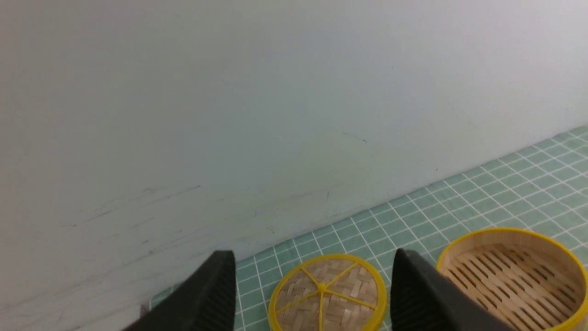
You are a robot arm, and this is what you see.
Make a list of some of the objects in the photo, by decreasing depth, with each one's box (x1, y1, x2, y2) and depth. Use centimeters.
1. round woven lid: [268, 254, 387, 331], 78.4 cm
2. round wicker basket: [436, 228, 588, 331], 70.4 cm

